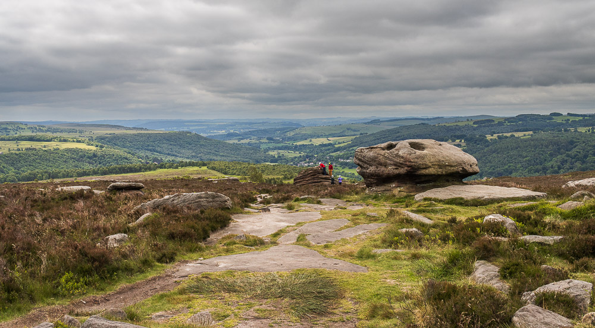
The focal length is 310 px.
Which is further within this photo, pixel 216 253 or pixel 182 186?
pixel 182 186

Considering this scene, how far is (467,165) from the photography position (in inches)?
1090

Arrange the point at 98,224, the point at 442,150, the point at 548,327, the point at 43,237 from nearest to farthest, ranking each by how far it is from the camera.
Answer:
the point at 548,327
the point at 43,237
the point at 98,224
the point at 442,150

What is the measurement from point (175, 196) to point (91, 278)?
12.6 meters

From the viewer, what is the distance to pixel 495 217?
1241 centimetres

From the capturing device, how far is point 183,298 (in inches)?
320

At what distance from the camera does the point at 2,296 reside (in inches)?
304

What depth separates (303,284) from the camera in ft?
28.0

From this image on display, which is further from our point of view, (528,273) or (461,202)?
(461,202)

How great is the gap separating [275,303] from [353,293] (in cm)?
202

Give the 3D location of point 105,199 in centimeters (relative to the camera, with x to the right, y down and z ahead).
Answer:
(-1492, 275, 2423)

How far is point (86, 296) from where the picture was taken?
8609mm

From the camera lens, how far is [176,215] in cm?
1747

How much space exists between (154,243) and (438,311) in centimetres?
1111

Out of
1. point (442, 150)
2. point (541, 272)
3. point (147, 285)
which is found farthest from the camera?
point (442, 150)

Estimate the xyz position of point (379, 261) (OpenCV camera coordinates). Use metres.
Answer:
(2.91, 3.43, 10.98)

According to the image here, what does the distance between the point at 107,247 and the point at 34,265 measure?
212cm

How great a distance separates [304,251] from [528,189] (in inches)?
876

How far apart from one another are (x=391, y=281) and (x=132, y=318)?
6.54 metres

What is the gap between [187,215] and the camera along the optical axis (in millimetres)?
17750

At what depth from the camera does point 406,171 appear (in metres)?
27.0

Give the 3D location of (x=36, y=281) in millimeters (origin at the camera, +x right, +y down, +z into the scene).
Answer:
(-7196, 3257, 8594)

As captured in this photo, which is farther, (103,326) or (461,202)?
(461,202)
